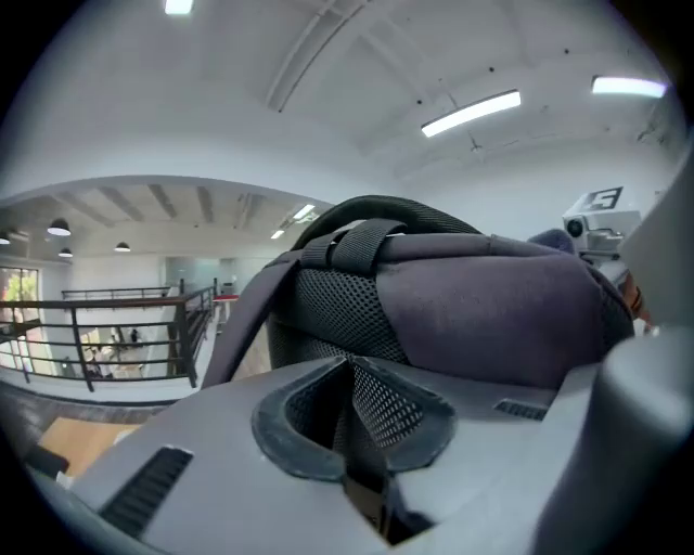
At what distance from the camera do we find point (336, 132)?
2120 mm

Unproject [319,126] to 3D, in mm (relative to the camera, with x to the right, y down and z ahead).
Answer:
(-422, -2274, 1934)

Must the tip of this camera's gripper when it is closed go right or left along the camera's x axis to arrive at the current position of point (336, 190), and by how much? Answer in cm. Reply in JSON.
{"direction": "left", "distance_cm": 16.2}

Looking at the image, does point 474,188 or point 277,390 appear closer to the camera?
point 277,390

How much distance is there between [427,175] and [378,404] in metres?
3.845

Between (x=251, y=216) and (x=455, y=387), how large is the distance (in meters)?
5.407

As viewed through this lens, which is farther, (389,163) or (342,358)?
(389,163)

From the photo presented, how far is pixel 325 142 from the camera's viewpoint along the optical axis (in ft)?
6.676

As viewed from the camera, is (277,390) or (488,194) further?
(488,194)

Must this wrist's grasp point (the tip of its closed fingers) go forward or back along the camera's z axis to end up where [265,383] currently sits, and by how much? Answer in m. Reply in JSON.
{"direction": "back", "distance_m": 0.040}

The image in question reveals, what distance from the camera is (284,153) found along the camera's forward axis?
5.528 feet

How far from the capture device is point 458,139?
6.041 feet

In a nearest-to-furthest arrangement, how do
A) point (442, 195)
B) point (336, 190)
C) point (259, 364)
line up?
point (259, 364)
point (336, 190)
point (442, 195)

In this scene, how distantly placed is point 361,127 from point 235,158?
189.3 cm

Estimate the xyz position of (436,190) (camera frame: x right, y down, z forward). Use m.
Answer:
(1.762, -1.725, 2.799)

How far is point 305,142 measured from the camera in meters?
1.840

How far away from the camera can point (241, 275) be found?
445.9cm

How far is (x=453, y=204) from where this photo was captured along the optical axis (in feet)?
8.587

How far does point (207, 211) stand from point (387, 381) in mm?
5651

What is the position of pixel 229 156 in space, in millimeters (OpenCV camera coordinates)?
(-1260, -1289, 1289)

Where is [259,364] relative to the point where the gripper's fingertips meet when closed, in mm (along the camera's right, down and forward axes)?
(-1154, 1096, 1738)

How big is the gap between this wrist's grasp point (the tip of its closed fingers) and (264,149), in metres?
2.328

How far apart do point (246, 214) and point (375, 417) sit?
526.9 cm

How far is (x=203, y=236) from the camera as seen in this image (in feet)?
12.254

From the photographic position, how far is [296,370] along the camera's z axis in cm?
8.5

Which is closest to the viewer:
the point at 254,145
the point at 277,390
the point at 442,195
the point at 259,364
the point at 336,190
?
the point at 277,390

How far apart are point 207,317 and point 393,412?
377.2 centimetres
